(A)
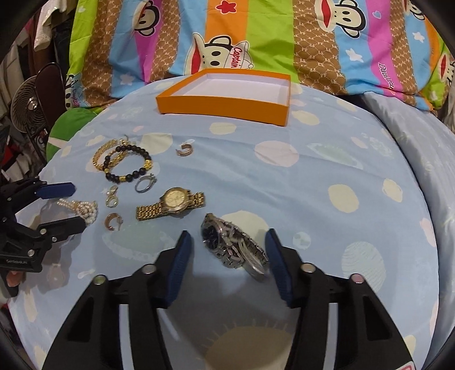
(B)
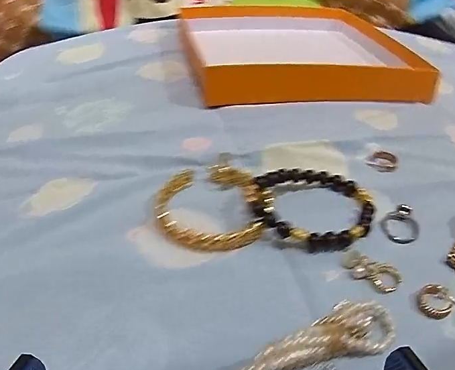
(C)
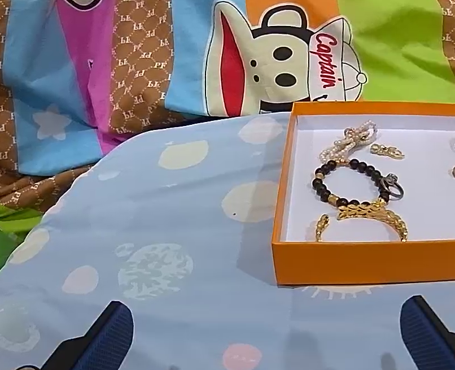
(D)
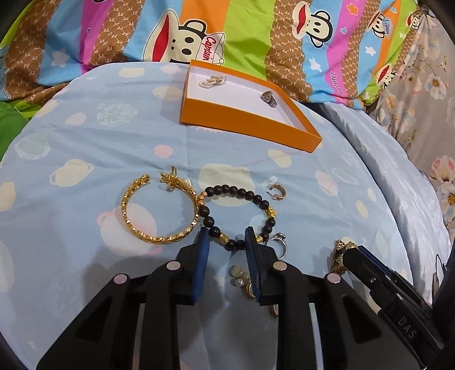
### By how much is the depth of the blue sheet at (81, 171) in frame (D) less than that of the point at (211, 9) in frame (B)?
33.3 centimeters

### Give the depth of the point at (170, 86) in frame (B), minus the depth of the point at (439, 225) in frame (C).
13.3 centimeters

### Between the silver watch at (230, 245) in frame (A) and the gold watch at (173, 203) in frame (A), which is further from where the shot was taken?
The gold watch

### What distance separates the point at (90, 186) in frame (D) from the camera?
Approximately 11.4 centimeters

